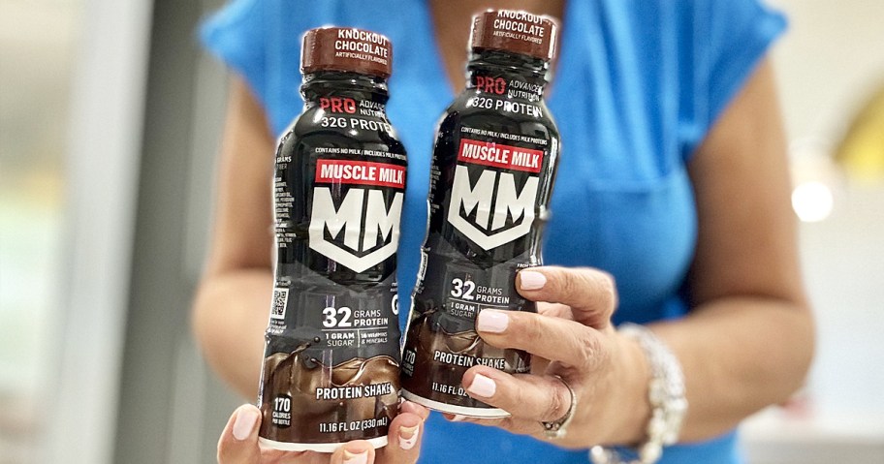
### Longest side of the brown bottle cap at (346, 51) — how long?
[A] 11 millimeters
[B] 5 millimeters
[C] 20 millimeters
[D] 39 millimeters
[D] 39 millimeters

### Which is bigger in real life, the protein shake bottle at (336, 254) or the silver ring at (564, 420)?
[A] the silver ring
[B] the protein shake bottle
[B] the protein shake bottle

